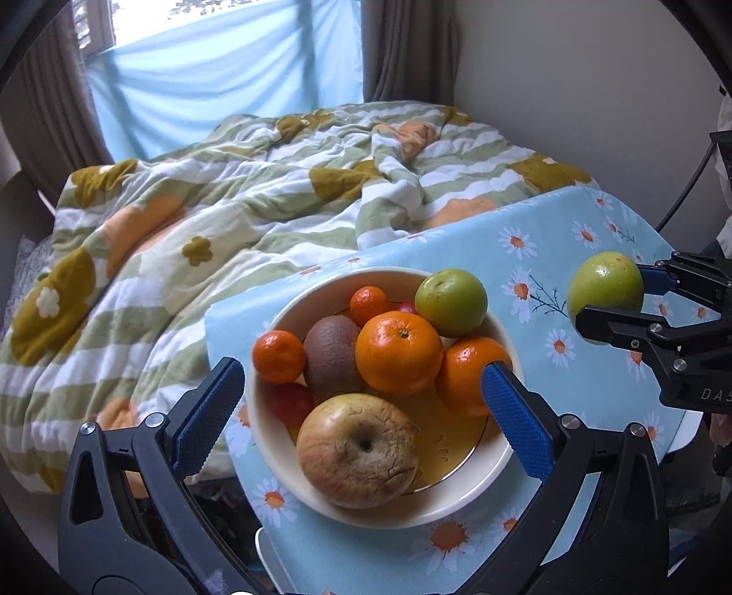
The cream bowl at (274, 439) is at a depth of 16.3 cm.
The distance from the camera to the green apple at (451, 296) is 18.3 cm.
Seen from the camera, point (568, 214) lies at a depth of 35.2 cm.
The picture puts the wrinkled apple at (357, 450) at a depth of 13.0 cm.
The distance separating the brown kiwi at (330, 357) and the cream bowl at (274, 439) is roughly 7.1 cm.
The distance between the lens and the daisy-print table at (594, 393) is 19.1 cm.
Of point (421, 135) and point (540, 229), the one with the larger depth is point (421, 135).
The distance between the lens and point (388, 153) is 66.8 cm.
